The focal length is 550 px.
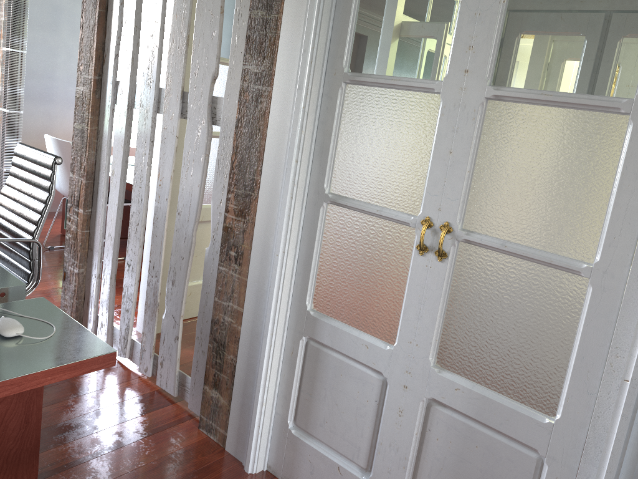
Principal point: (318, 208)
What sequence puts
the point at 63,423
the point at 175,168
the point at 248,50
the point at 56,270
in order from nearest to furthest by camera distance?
the point at 248,50, the point at 63,423, the point at 175,168, the point at 56,270

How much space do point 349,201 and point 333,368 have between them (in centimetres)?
59

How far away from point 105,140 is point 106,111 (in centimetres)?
14

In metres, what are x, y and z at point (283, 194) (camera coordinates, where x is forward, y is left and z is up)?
(1.95, 0.12, 0.05)

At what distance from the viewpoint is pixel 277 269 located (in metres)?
1.98

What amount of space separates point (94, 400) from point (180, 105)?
1.36 m

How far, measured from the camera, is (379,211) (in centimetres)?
178

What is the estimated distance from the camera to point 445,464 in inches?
65.9

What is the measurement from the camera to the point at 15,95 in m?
3.68

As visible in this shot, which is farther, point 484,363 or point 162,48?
point 162,48

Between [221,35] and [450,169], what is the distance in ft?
3.84

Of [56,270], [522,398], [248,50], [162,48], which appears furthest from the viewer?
[56,270]

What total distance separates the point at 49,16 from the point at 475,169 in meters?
4.98

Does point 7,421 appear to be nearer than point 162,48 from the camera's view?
Yes

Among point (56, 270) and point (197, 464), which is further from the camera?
point (56, 270)

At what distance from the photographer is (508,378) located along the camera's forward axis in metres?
1.54

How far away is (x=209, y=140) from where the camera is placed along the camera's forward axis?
2.31 m

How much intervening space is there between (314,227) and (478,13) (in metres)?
0.87

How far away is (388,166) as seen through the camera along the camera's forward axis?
177 cm

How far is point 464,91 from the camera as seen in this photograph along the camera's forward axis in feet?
5.16

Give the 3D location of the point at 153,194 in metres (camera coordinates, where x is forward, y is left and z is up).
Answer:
(3.04, 0.91, 0.08)

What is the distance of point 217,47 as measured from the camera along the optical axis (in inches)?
88.5

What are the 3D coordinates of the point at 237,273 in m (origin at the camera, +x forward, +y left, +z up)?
(2.16, 0.32, -0.25)
